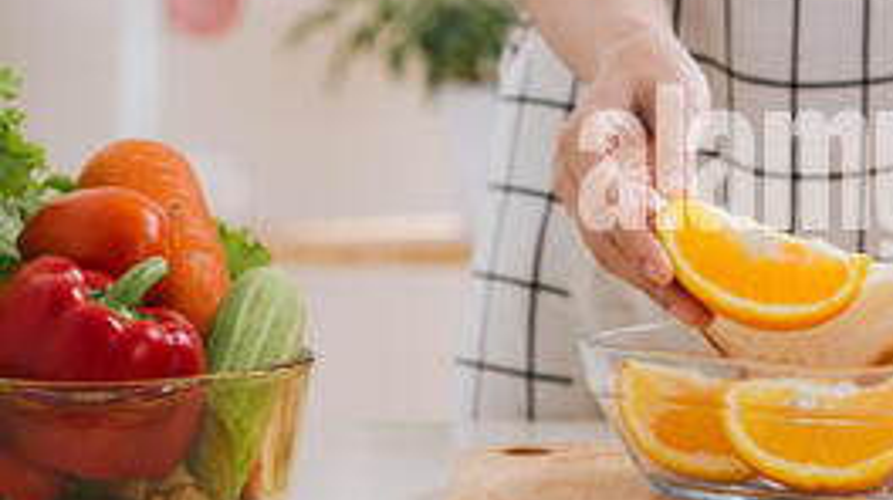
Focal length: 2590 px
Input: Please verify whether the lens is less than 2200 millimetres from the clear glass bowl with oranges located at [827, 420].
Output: yes
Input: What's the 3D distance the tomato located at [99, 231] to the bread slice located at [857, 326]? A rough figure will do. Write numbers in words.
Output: two hundred eighty-three millimetres
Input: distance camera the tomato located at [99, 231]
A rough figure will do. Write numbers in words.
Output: nine hundred fifty-five millimetres
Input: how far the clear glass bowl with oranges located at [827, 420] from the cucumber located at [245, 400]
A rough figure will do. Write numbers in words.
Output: two hundred eleven millimetres
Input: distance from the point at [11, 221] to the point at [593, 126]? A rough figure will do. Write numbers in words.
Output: two hundred thirty-nine millimetres
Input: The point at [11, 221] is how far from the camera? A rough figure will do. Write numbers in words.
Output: nine hundred sixty-six millimetres
